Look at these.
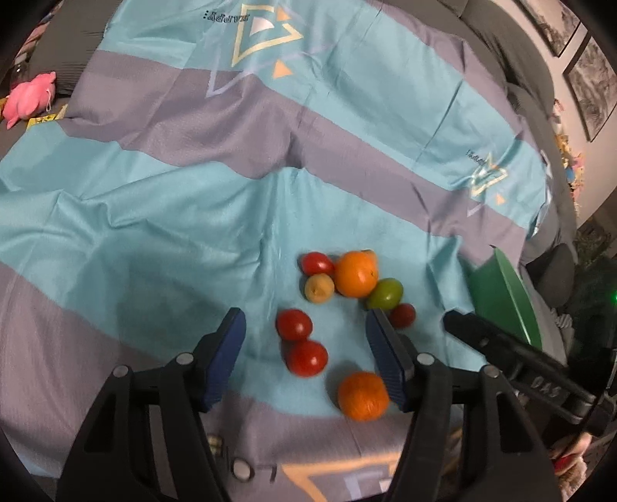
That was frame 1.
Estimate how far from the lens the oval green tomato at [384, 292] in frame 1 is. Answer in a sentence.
The camera is 21.6 cm from the oval green tomato at [384, 292] in frame 1.

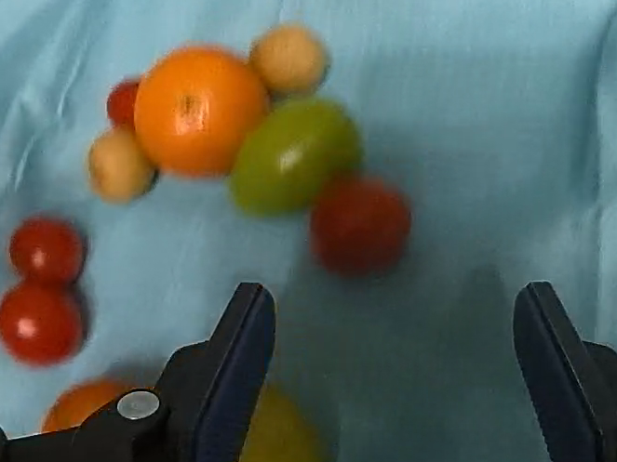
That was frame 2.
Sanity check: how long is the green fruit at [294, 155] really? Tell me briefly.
4.4 cm or so.

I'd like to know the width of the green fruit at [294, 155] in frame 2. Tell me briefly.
Something like 2.7 cm.

